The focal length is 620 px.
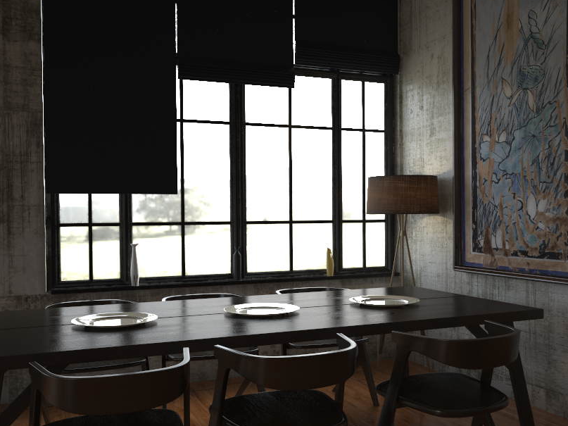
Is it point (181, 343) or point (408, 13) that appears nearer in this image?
point (181, 343)

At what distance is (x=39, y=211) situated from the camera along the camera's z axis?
5.71 metres

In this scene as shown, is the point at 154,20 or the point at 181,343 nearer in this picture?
the point at 181,343

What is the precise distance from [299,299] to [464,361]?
5.90 feet

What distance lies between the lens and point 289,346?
5186mm

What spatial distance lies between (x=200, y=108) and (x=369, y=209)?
2.01 meters

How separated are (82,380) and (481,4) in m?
4.99

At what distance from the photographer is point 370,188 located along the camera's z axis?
637 cm

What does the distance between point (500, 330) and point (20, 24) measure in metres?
4.78

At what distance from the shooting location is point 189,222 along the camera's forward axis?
634 cm

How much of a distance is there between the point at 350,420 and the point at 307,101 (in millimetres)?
3454

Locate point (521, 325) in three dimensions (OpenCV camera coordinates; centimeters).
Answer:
(210, 100, 546)

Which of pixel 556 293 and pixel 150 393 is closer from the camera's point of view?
pixel 150 393

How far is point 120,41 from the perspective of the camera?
6.02 m

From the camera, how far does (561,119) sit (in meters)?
4.99

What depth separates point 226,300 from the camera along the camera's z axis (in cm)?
493

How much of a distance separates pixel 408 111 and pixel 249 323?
13.3 feet

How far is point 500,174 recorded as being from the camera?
222 inches

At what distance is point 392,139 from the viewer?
7237mm

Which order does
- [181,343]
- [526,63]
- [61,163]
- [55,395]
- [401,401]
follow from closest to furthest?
[55,395], [181,343], [401,401], [526,63], [61,163]

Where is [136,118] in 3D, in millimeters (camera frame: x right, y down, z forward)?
(-1427, -910, 6069)

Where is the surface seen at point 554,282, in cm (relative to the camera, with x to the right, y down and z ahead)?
(217, 56, 497)

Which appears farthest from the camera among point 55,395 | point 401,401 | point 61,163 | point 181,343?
point 61,163
